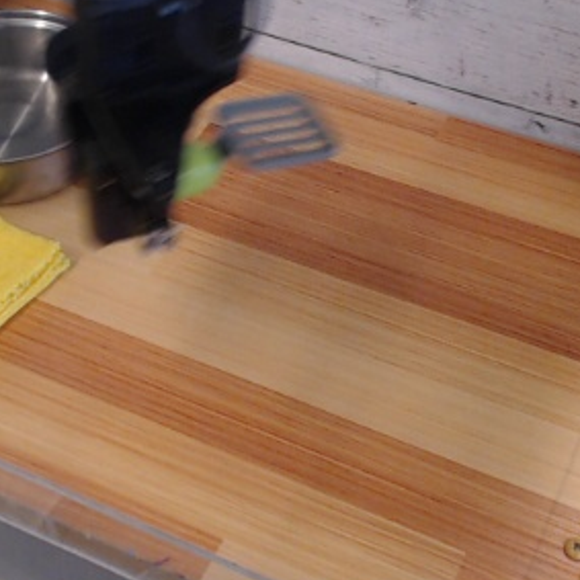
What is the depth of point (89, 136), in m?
0.424
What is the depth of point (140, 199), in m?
0.366
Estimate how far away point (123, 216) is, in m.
0.405
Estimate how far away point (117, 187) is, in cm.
37.7
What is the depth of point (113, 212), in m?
0.401
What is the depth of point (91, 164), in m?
0.378
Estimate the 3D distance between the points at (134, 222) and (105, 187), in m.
0.036
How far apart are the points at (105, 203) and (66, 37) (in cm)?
5.8
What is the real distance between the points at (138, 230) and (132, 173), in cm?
4.5
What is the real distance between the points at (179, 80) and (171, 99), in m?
0.008
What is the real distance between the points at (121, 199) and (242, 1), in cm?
7.3
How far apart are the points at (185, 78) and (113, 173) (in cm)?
3.5
